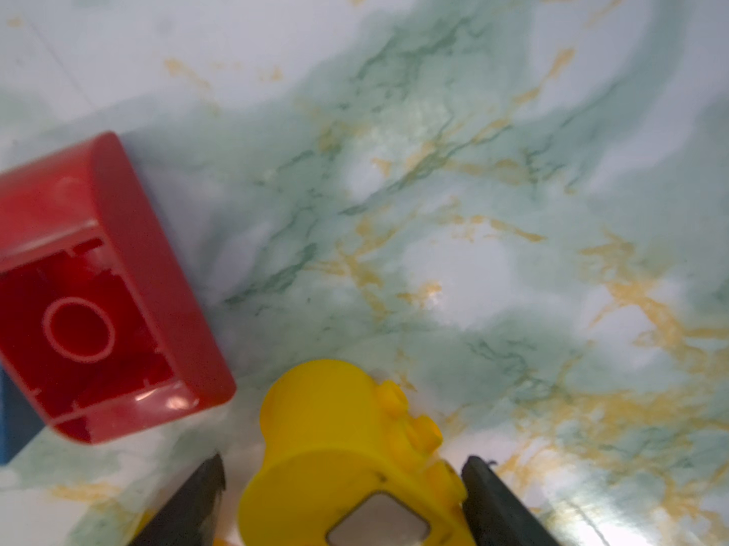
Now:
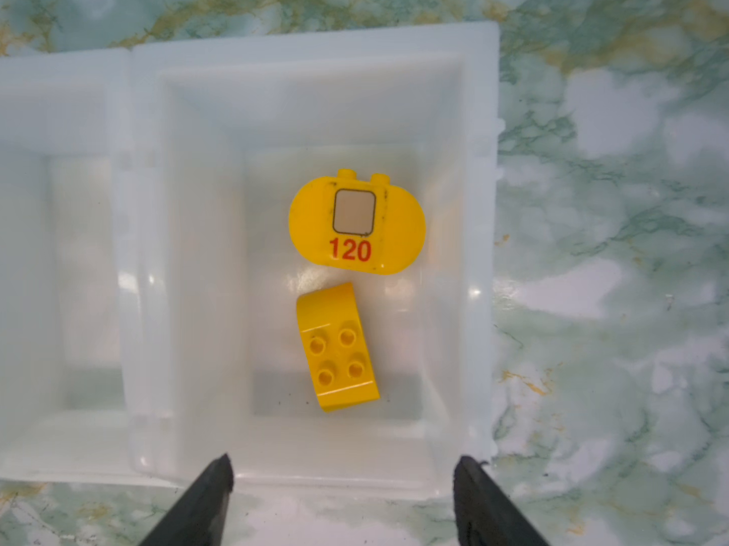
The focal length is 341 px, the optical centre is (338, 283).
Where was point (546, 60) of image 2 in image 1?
out of view
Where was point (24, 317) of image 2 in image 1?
out of view
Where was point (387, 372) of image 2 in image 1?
out of view
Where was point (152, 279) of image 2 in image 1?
out of view
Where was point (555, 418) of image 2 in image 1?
out of view
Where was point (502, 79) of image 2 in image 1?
out of view
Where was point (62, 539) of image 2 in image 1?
out of view
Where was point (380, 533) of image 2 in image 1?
out of view
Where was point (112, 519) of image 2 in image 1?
out of view
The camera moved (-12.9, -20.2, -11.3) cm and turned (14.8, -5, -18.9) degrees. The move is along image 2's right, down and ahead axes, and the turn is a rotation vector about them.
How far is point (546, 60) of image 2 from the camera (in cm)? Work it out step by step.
Same point in image 1: out of view, so can't triangulate
Depth by eye ≈ 17.5 cm
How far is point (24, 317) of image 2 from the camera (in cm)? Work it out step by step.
Same point in image 1: out of view, so can't triangulate
Depth by eye ≈ 18.6 cm
